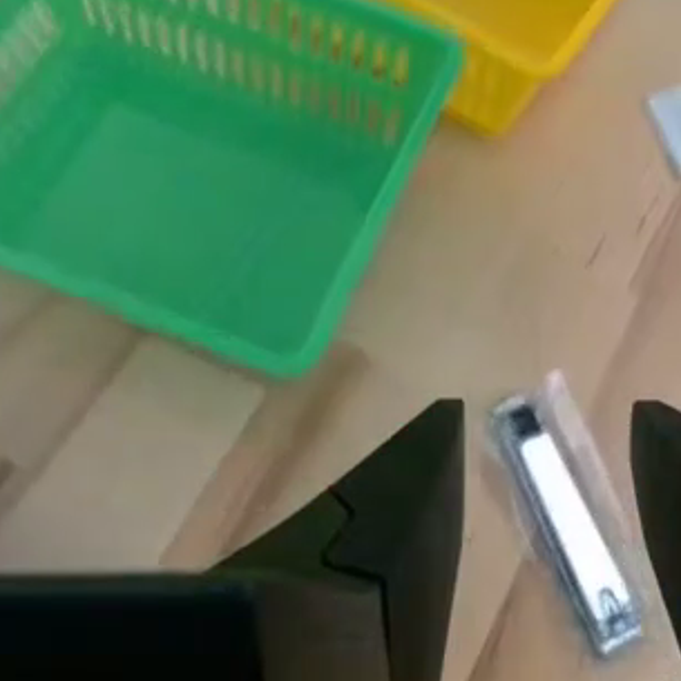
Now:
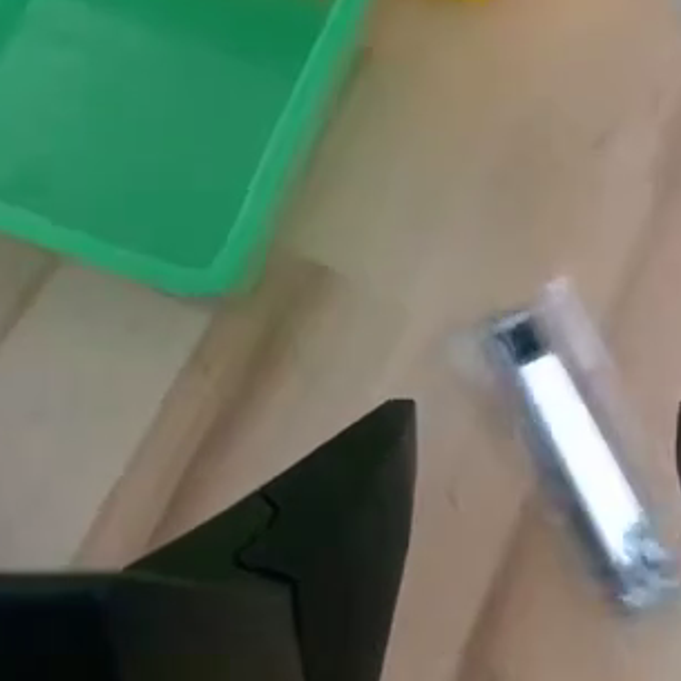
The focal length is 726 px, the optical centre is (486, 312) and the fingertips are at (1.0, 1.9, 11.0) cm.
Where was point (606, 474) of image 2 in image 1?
[586, 538]
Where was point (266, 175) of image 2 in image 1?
[343, 286]
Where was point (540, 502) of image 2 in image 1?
[533, 558]
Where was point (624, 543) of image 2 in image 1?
[599, 599]
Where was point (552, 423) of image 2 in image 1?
[544, 493]
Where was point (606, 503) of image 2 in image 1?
[585, 564]
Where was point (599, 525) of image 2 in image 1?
[580, 582]
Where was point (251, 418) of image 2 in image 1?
[297, 475]
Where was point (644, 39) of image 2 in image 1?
[628, 177]
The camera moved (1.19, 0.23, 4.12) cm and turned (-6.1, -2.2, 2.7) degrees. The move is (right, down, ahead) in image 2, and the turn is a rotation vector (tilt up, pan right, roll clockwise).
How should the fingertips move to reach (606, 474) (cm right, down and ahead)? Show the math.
Match in image 1: (586, 538)
Lens distortion: small
Without the rotation = (586, 538) rotated by (6.1, 2.2, -2.7) degrees = (620, 451)
Parallax in y = 451 − 474 = -23 px
Pixels from centre = 451 − 312 = 139 px
Depth = (focal length × move down − pixels from centre × move ahead) ÷ parallax = (726 × 0.23 − 139 × 4.12) ÷ (-23) = (166.98 − 572.68) ÷ (-23) = -405.7 ÷ (-23) = 17.6 cm
Right of the camera = (x − centre x) × depth ÷ focal length = (606 − 486) × 17.6 ÷ 726 = 2.9 cm
Down from the camera = (y − centre y) × depth ÷ focal length = (474 − 312) × 17.6 ÷ 726 = 3.9 cm
Offset = (right, down, depth) − fingertips = (2.9, 3.9, 17.6) − (1.0, 1.9, 11.0) = (1.9, 2.0, 6.6) cm
Between the fingers? no
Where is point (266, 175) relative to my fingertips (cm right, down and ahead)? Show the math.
Match in image 1: (343, 286)
Lens distortion: small
Without the rotation = (343, 286) rotated by (6.1, 2.2, -2.7) degrees = (368, 215)
Parallax in x = 368 − 266 = 102 px
Pixels from centre = 368 − 486 = -118 px
Depth = (focal length × move right − pixels from centre × move ahead) ÷ parallax = (726 × 1.19 − (-118) × 4.12) ÷ 102 = (863.94 − (-486.16)) ÷ 102 = 1350.1 ÷ 102 = 13.2 cm
Right of the camera = (x − centre x) × depth ÷ focal length = (266 − 486) × 13.2 ÷ 726 = -4.0 cm
Down from the camera = (y − centre y) × depth ÷ focal length = (175 − 312) × 13.2 ÷ 726 = -2.5 cm
Offset = (right, down, depth) − fingertips = (-4.0, -2.5, 13.2) − (1.0, 1.9, 11.0) = (-5.0, -4.4, 2.2) cm
Between the fingers? no
